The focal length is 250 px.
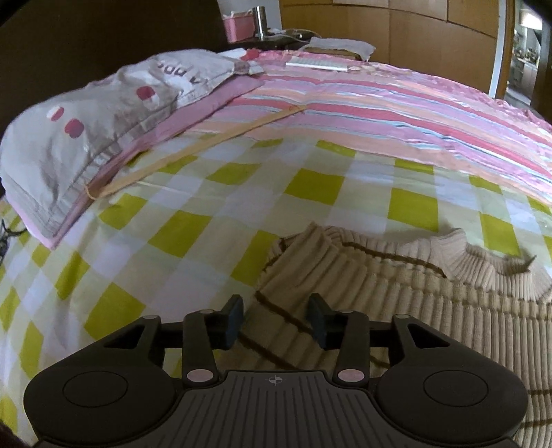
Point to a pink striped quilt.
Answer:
(396, 114)

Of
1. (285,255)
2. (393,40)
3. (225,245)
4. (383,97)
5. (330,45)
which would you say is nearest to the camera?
(285,255)

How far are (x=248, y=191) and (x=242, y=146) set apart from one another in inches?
5.37

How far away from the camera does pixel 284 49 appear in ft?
3.21

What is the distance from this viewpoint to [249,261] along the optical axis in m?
0.22

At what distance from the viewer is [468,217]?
230 millimetres

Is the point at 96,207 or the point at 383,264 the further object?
the point at 96,207

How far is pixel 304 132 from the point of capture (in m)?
0.39

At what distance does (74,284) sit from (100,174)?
0.19 m

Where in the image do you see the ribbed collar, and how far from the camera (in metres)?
(483, 265), 0.178 metres

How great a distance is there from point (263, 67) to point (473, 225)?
0.81 m

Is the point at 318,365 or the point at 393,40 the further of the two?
the point at 393,40

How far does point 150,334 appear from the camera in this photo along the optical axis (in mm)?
72

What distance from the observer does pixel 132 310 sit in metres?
0.20

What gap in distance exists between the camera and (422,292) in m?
0.18

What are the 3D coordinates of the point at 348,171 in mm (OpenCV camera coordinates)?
(89, -82, 302)

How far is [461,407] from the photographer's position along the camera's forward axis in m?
0.04

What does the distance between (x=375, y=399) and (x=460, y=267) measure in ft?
0.64

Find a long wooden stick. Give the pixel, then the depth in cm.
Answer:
(193, 151), 38.5 cm

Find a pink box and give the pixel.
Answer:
(238, 24)

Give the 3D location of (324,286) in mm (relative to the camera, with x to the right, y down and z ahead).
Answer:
(34, 35, 179)
